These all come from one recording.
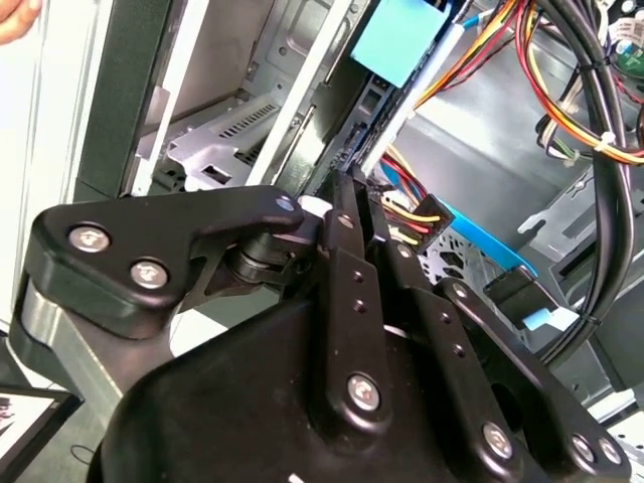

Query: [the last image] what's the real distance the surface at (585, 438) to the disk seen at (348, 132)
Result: 118 mm
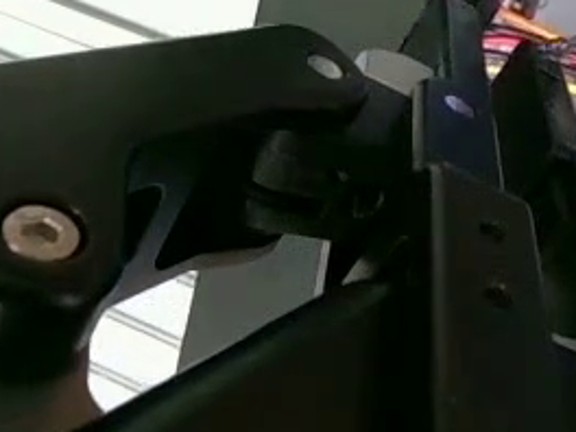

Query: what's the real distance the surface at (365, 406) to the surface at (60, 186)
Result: 33 mm
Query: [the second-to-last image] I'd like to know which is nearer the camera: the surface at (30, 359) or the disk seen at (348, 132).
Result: the surface at (30, 359)
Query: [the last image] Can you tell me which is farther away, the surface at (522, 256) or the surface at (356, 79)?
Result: the surface at (356, 79)
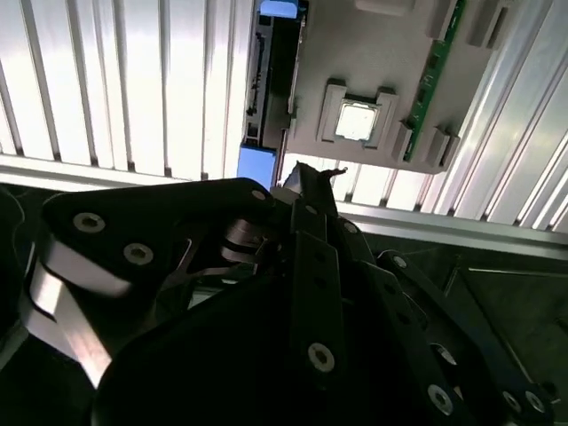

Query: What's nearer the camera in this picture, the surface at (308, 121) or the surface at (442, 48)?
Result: the surface at (442, 48)
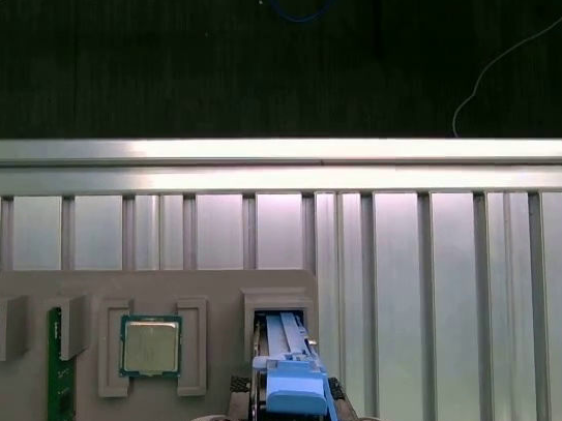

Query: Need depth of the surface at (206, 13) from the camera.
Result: 1105 mm
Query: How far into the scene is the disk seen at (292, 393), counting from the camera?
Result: 118 mm
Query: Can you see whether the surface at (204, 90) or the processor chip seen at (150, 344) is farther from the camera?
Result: the surface at (204, 90)
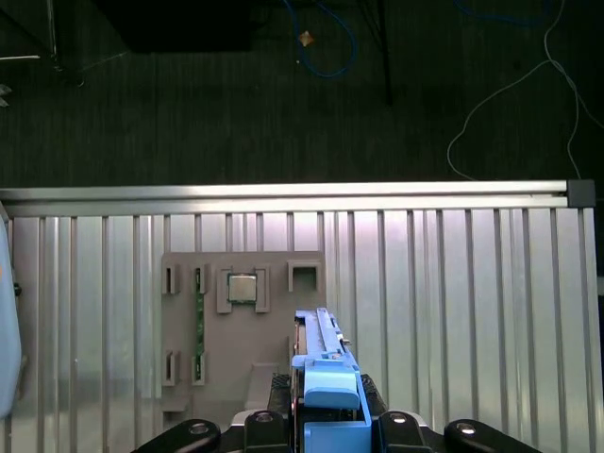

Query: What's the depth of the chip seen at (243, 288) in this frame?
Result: 461 mm
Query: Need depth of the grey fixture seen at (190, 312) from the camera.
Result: 468 mm
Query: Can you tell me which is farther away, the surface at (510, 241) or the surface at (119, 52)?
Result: the surface at (119, 52)
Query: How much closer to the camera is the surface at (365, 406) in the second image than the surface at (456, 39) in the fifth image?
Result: 1290 mm
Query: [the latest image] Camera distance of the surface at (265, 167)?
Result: 1306 mm
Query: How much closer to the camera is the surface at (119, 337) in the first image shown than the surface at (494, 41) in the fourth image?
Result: 1113 mm
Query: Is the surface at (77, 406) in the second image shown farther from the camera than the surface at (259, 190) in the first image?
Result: no
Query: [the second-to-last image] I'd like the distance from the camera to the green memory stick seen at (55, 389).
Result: 228 mm
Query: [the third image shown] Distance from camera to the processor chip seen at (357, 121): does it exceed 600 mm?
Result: no
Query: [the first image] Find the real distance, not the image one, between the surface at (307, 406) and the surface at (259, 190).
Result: 66 mm
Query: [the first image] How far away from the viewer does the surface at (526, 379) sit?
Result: 95 mm
